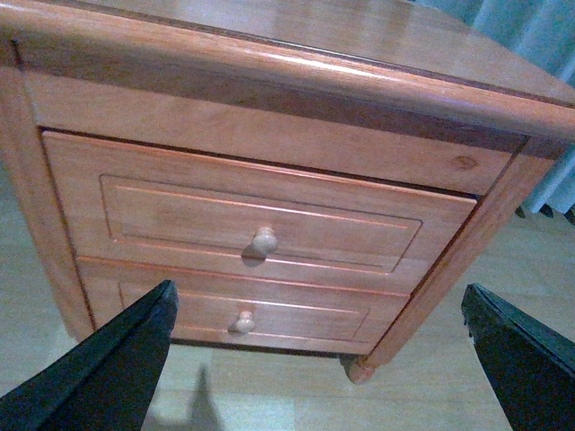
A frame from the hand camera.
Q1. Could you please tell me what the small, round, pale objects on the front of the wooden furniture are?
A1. They are drawer knobs.

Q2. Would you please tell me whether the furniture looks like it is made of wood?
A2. Yes, it looks like it is made of wood.

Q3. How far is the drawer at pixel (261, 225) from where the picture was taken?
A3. 33.1 centimetres.

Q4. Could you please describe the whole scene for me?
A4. A piece of brown wooden furniture with a rounded top edge stands on a pale greenish-grey floor. Its front has two panelled drawers, one above the other, each with a round knob. Dark gripper fingers reach in from the lower left and right, and something blue is visible at the upper right.

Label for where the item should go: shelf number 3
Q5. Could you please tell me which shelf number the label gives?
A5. Shelf number 3.

